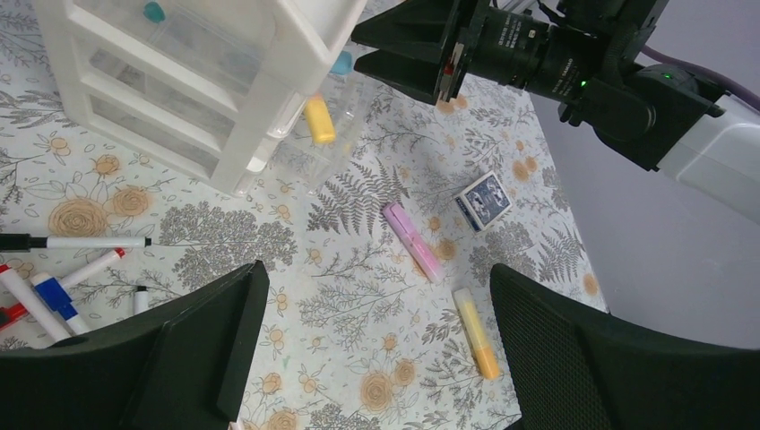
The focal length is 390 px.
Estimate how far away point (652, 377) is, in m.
0.06
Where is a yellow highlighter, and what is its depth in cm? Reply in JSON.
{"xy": [325, 133], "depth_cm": 36.6}
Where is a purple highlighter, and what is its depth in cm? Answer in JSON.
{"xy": [397, 217], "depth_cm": 48.2}
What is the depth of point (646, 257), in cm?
69.6
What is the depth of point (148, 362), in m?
0.07
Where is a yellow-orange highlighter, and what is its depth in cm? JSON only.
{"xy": [484, 354], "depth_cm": 49.0}
